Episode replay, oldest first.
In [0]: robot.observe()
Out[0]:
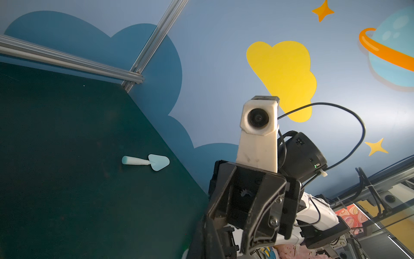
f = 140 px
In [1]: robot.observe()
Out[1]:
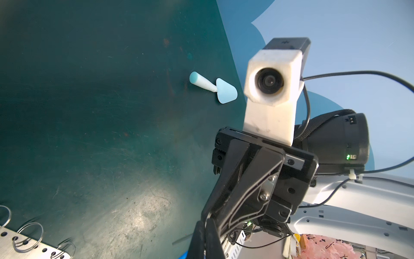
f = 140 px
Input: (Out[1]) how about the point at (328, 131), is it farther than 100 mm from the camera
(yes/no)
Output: Yes.
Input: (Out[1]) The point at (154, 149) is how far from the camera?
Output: About 276 mm.
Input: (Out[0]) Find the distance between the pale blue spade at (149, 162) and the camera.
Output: Approximately 545 mm.
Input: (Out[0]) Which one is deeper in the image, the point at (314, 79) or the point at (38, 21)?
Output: It's the point at (314, 79).
